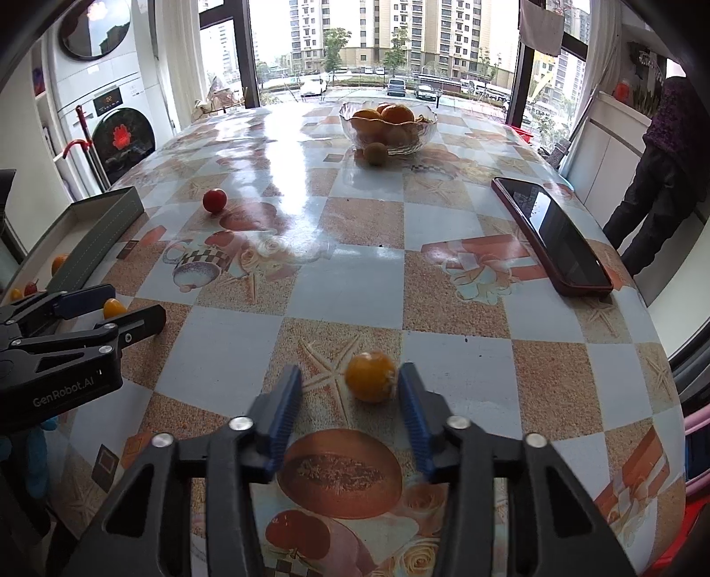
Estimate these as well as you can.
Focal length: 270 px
Suppose the image is rotated so its right edge becomes the top edge. Would the orange at [371, 373] be above or below the phone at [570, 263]?
Answer:
below
If you cropped inward from the left edge of this photo, which would be cut off first, the phone or the orange at [371, 373]?
Answer:
the orange
Towing the orange at [371, 373] and the phone away from the lens together, is the phone the trailing one?
Answer:
no
